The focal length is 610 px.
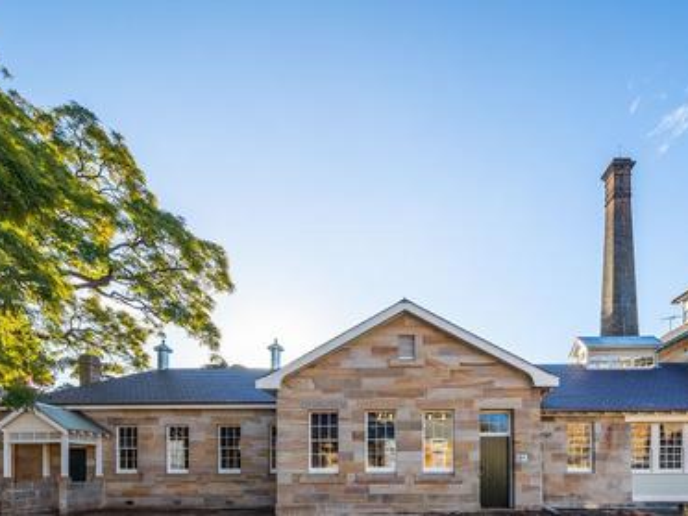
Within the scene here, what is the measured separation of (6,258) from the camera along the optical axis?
1336 cm

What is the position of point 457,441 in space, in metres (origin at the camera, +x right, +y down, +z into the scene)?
(3.34, 5.32, 17.58)

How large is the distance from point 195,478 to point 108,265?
847 cm

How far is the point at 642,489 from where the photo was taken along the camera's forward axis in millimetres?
18676

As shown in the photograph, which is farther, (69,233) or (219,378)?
(219,378)

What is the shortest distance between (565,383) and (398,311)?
759cm

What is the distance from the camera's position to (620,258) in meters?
32.7

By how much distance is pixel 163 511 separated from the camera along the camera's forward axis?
67.9 feet

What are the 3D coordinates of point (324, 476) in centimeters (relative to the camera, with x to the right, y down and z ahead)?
(-51, 627, 1773)

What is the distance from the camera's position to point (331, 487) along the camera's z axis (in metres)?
17.7

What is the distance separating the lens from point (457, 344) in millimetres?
17877

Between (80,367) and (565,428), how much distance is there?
17792 mm

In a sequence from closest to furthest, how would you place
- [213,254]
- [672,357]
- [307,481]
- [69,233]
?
[69,233], [307,481], [213,254], [672,357]

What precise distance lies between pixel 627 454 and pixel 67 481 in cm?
1752

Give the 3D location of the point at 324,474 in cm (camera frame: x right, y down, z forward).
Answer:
(-51, 623, 1776)

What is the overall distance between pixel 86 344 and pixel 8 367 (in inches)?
101

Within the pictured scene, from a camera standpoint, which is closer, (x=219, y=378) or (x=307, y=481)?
(x=307, y=481)

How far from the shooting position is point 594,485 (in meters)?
18.2

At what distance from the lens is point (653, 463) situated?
18719 mm

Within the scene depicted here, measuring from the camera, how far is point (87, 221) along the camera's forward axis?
16727 mm

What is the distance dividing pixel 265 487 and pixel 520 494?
885cm

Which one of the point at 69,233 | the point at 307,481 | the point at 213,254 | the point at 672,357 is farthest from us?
the point at 672,357

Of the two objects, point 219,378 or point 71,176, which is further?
point 219,378
